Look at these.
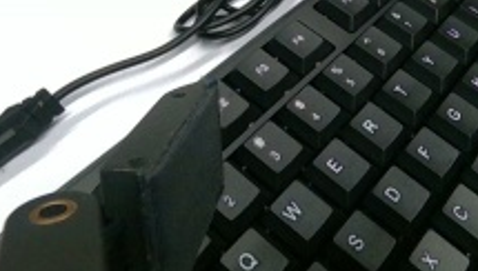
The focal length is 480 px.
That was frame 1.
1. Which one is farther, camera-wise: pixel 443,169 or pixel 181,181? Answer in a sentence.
Pixel 443,169 lies farther out.
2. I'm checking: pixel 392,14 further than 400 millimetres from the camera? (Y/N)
N
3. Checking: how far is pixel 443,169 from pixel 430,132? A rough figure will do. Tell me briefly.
approx 14 millimetres
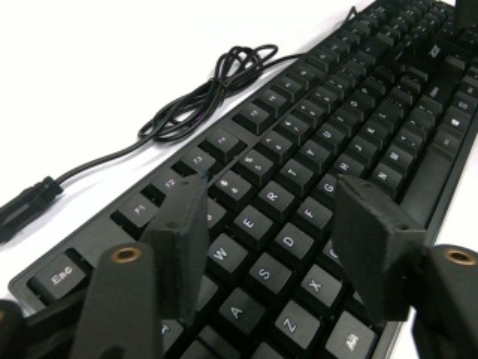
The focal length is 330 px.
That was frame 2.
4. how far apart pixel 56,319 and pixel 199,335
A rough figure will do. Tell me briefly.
About 65 millimetres.
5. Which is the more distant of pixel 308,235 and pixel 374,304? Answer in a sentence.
Pixel 308,235 is the more distant one.
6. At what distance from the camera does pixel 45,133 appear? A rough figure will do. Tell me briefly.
About 189 millimetres from the camera.
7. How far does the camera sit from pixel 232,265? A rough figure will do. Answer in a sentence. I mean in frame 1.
It's 131 millimetres away.
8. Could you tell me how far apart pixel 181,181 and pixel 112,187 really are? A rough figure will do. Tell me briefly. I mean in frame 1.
Roughly 12 millimetres.
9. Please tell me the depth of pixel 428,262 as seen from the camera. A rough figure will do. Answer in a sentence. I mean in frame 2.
It's about 66 millimetres away.
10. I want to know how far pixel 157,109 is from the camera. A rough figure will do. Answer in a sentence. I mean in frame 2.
It's 212 millimetres away.
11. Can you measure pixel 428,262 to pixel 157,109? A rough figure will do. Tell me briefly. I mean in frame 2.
roughly 184 millimetres
